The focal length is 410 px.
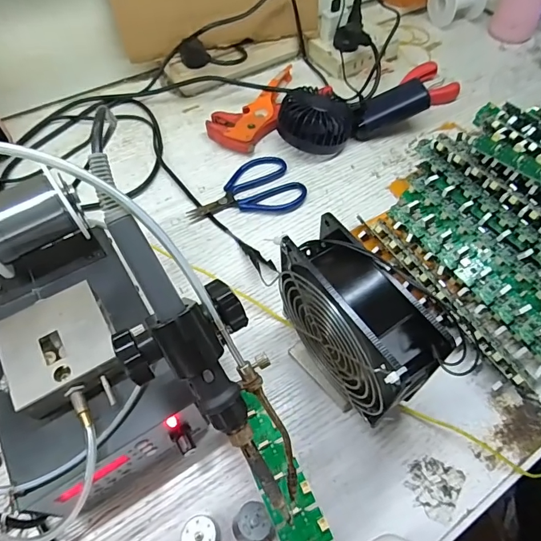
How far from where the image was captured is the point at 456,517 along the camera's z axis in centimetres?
28.8

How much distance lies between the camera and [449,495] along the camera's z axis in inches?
11.63

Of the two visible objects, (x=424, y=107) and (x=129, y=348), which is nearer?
(x=129, y=348)

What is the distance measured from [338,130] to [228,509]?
38.2 cm

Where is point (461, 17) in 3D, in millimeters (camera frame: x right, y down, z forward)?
(303, -400, 635)

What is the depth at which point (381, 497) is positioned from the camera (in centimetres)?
29.7

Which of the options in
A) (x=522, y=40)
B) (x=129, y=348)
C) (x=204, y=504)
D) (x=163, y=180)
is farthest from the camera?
(x=522, y=40)

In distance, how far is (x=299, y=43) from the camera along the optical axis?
578mm

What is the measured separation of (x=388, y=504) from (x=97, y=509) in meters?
0.20

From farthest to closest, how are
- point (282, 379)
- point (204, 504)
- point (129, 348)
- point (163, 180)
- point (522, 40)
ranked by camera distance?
point (522, 40)
point (163, 180)
point (282, 379)
point (204, 504)
point (129, 348)

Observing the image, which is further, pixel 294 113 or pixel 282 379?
pixel 294 113

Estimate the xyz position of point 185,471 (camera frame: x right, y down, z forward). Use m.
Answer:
(-0.062, 0.149, 0.312)

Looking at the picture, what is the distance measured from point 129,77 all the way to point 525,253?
1.771 feet

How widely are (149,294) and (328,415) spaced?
194 mm

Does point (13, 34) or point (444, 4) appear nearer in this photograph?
point (13, 34)

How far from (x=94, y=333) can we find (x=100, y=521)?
5.41 inches

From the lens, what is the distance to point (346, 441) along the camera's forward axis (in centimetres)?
31.8

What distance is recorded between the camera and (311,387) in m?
0.34

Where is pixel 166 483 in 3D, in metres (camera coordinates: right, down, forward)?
(-0.076, 0.155, 0.309)

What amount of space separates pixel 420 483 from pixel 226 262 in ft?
0.82

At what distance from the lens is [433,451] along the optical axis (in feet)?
1.02

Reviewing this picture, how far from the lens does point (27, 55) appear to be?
19.58 inches

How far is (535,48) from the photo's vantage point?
0.59 m
